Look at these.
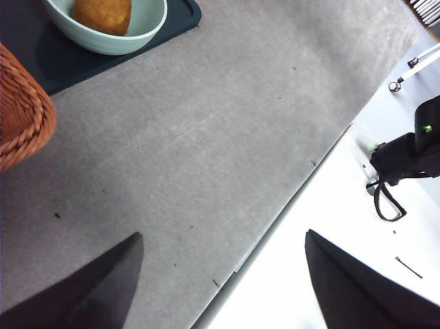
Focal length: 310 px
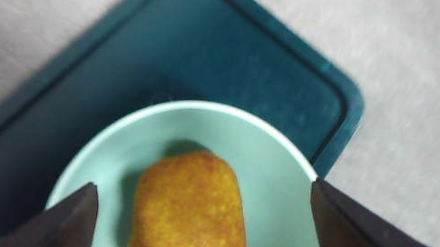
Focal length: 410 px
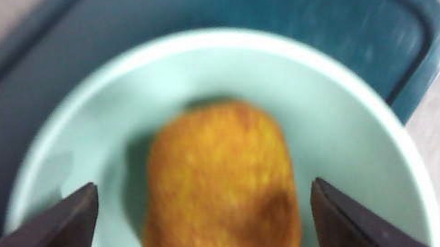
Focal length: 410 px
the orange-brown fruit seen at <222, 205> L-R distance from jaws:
Right: 4 mm.
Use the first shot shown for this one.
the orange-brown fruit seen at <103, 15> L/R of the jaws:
Left.
